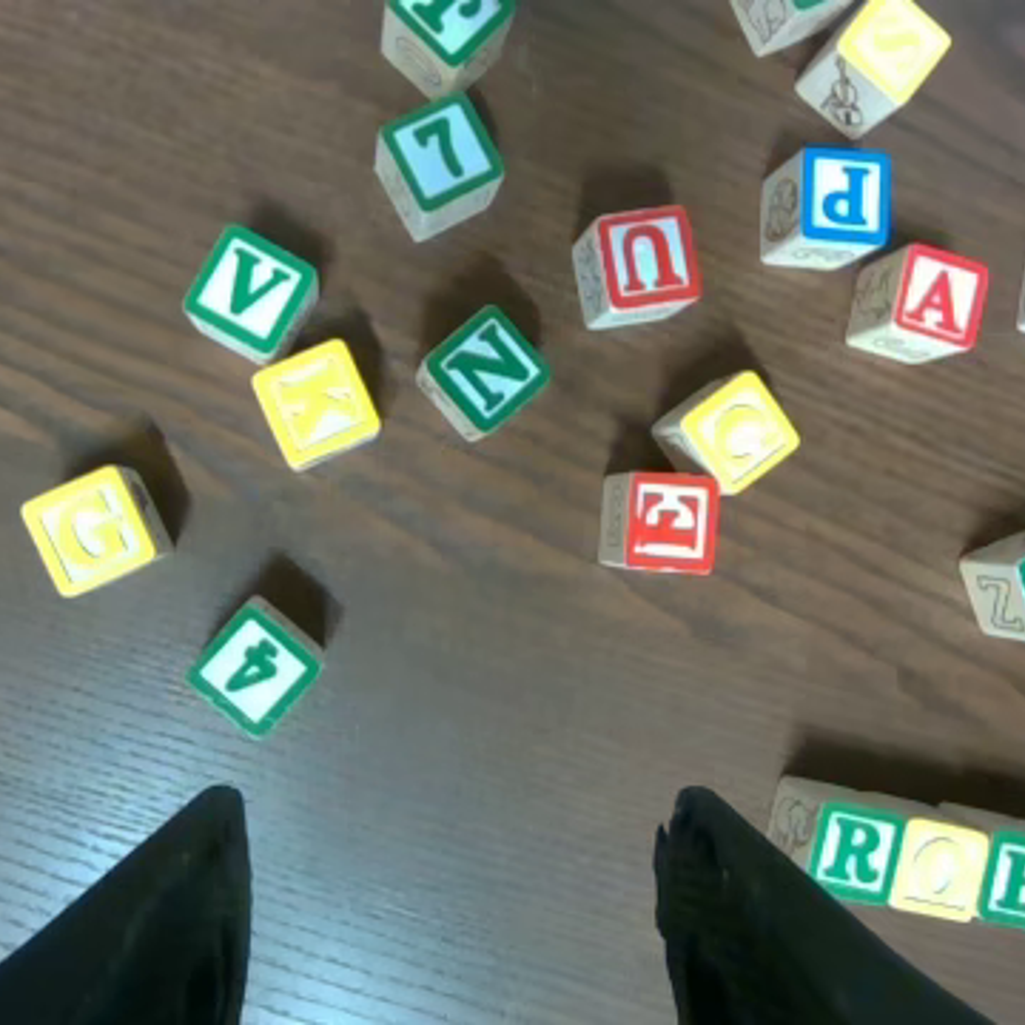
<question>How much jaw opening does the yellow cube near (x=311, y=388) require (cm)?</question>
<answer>The yellow cube near (x=311, y=388): about 3.0 cm.</answer>
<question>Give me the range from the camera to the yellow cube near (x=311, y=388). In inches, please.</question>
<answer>Somewhere near 10.8 in.</answer>
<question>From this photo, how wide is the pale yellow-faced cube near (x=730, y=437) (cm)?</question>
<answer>My estimate is 3.6 cm.</answer>
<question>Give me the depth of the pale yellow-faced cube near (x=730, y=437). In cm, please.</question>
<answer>The pale yellow-faced cube near (x=730, y=437) sits about 29.0 cm away.</answer>
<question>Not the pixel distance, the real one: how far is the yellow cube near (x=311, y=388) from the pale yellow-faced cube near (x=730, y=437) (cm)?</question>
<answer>roughly 13.0 cm</answer>
